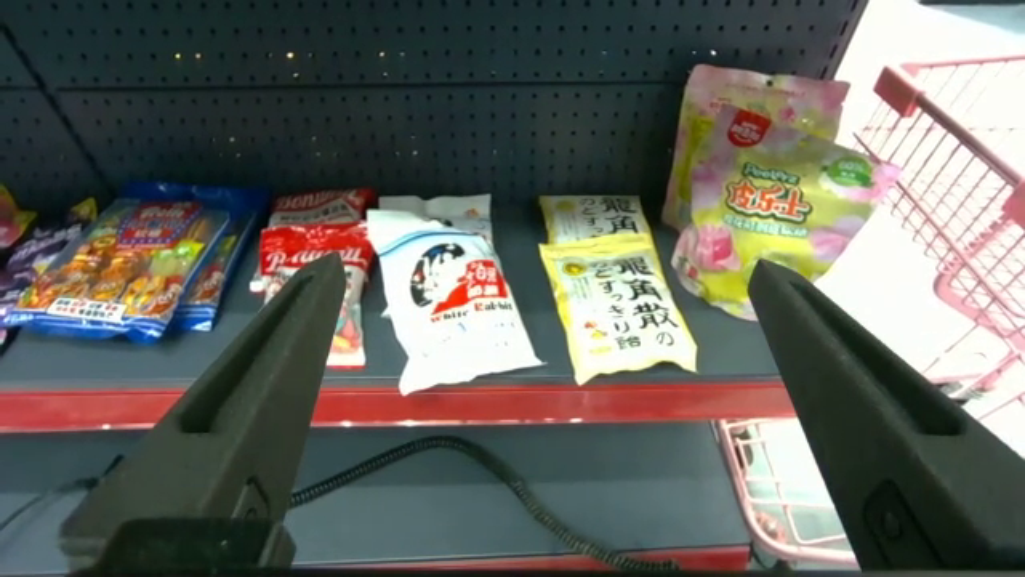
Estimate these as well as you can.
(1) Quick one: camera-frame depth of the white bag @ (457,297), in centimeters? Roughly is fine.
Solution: 49 centimeters
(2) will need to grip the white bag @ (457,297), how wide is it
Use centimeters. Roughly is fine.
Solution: 11 centimeters
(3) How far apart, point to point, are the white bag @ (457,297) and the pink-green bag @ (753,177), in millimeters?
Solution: 291 millimeters
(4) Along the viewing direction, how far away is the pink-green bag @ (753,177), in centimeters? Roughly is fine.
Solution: 48 centimeters
